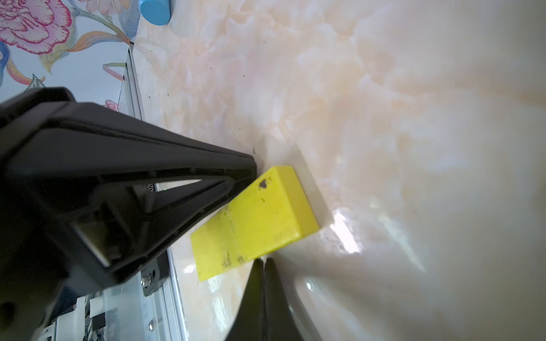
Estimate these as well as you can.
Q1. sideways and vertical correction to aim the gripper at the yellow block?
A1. 0.0 cm left, 3.6 cm up

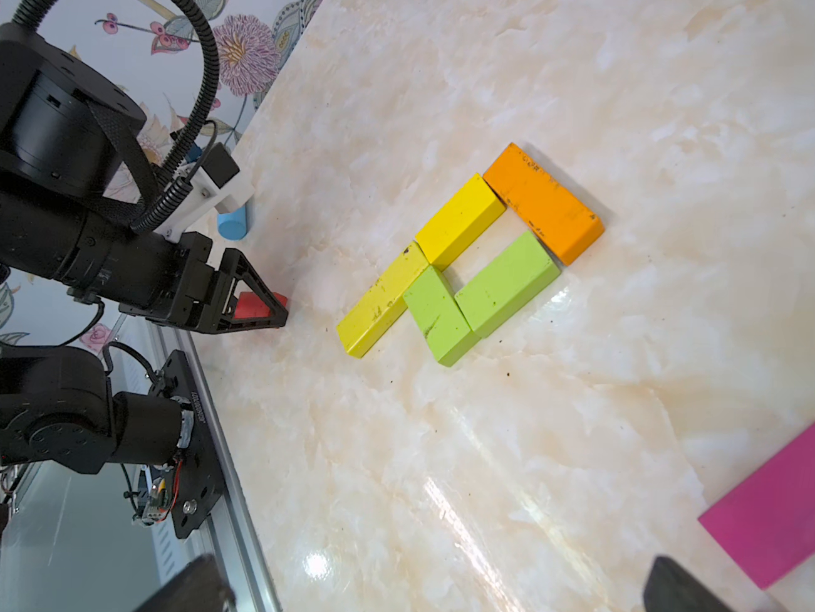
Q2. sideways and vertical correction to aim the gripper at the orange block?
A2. 6.9 cm right, 4.1 cm up

